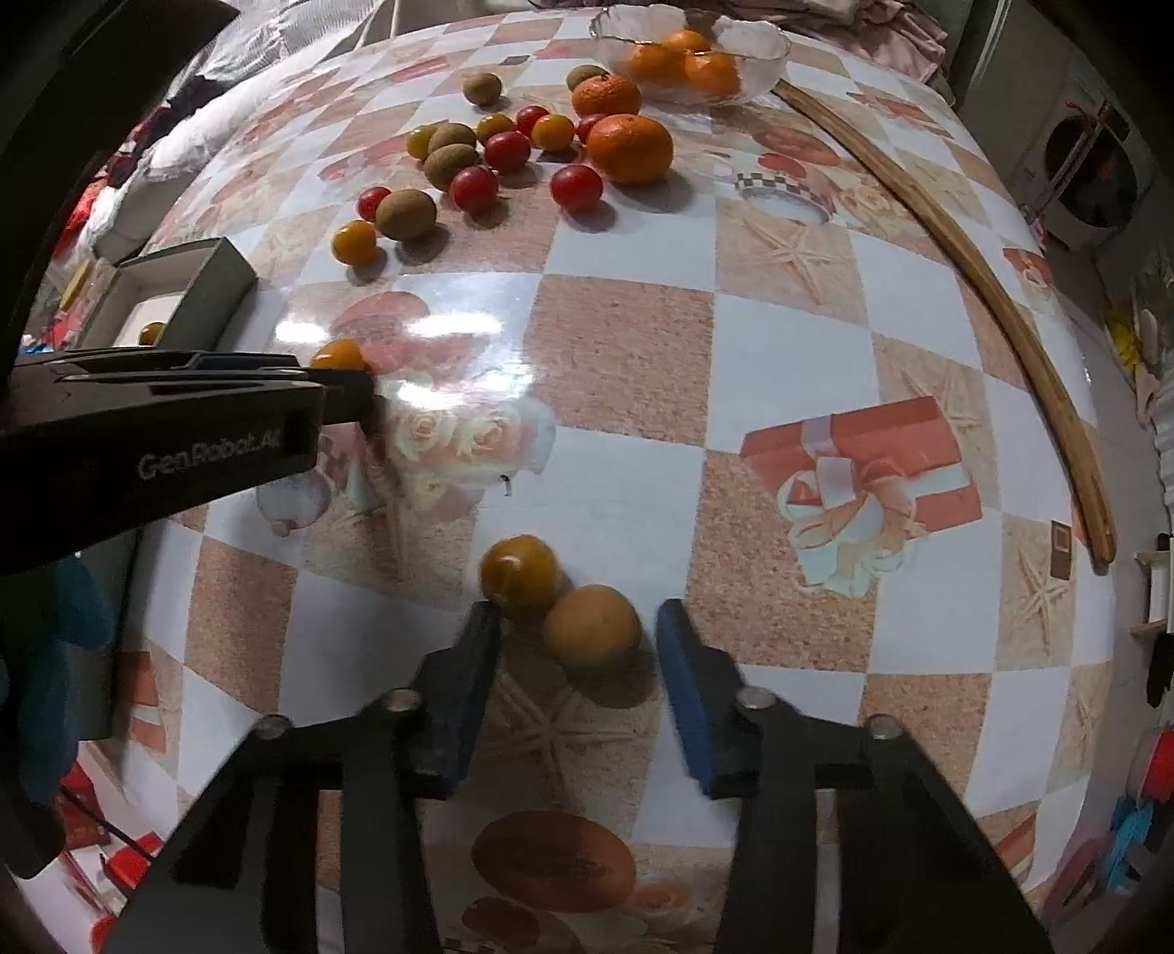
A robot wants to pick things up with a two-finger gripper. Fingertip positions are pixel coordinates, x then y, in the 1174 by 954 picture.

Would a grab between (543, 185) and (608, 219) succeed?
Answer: Yes

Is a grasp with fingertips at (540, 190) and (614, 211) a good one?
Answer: Yes

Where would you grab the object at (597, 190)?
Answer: [[542, 181], [616, 220]]

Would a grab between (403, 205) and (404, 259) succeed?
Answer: Yes

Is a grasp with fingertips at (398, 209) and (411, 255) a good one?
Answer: Yes

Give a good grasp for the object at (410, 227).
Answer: [[327, 258], [459, 218]]

